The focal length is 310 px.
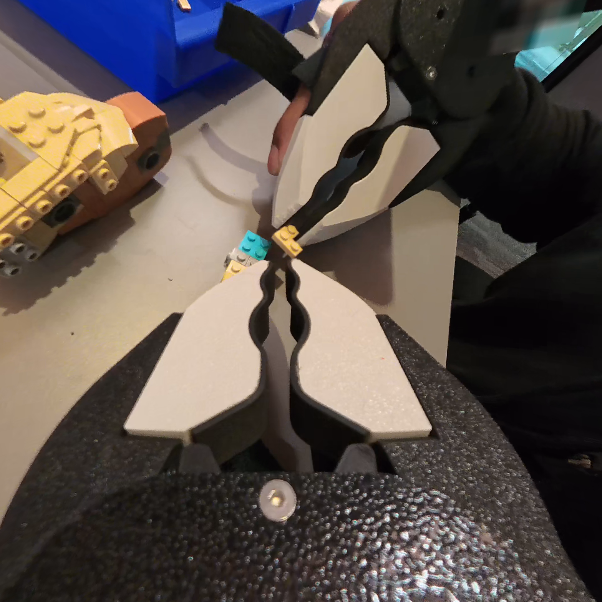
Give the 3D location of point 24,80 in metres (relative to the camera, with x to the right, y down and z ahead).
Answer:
(-0.155, -0.123, 0.157)

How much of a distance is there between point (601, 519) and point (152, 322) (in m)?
0.237

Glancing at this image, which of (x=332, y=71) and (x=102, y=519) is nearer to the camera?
(x=102, y=519)

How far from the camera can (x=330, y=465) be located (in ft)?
0.511

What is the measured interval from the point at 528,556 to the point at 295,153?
0.154 m

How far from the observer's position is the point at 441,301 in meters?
0.246

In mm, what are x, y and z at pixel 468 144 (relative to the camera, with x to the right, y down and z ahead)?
(91, -87, 174)

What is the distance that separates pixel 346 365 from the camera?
0.261 feet

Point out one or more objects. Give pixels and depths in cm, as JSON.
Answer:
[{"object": "grey table", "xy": [93, 339], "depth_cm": 13.0}, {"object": "blue parts bin", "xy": [152, 0], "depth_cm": 13.9}, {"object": "small tan corner plate", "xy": [287, 239], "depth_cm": 16.3}]

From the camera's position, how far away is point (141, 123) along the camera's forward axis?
0.130 metres

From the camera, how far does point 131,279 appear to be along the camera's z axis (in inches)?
5.77

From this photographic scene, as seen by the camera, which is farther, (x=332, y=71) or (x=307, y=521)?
(x=332, y=71)

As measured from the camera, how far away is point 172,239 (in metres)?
0.165

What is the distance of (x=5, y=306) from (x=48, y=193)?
0.056 meters

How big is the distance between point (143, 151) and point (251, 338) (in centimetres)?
12.0

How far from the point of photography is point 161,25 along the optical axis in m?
0.147

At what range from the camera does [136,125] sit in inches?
5.04

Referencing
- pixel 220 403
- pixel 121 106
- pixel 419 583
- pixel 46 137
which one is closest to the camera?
pixel 419 583
